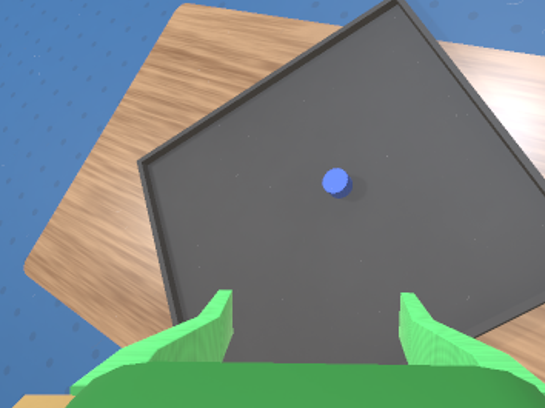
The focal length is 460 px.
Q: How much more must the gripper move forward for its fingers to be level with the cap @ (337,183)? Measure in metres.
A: Around 0.191 m
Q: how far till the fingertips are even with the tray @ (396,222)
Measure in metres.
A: Around 0.171 m
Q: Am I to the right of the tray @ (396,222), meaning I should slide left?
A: No
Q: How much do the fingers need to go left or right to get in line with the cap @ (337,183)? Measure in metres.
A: 0.015 m right
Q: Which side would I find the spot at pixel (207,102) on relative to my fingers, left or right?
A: Left
